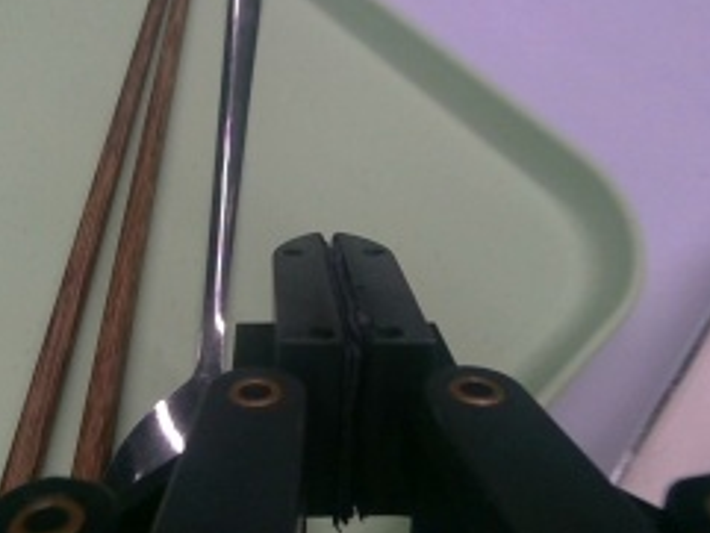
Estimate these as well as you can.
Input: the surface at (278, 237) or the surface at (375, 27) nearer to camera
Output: The surface at (278, 237).
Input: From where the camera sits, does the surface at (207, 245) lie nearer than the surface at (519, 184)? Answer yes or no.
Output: Yes.
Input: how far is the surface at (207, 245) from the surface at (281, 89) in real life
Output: Approximately 5.7 cm.
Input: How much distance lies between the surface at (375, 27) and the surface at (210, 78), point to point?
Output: Approximately 5.3 cm.
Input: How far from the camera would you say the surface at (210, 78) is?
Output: Approximately 18.4 cm.
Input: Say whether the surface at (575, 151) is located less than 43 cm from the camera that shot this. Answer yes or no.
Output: Yes.
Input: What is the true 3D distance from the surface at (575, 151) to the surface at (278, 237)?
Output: Approximately 8.2 cm.
